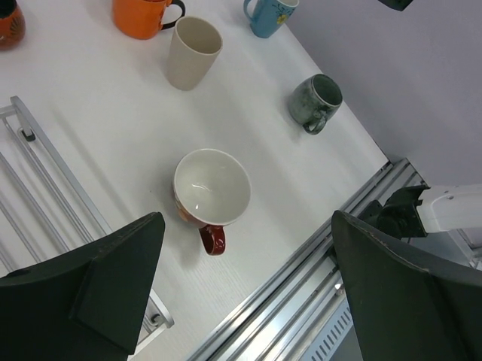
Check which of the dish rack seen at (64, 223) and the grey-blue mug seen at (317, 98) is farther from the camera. the grey-blue mug
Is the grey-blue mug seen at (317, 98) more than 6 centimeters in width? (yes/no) yes
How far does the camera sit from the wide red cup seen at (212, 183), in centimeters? 46.2 centimeters
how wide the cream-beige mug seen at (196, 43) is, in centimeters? 7.3 centimeters
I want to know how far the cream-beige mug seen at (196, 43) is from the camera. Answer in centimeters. 50.4 centimeters
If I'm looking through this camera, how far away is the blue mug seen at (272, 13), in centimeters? 62.7 centimeters
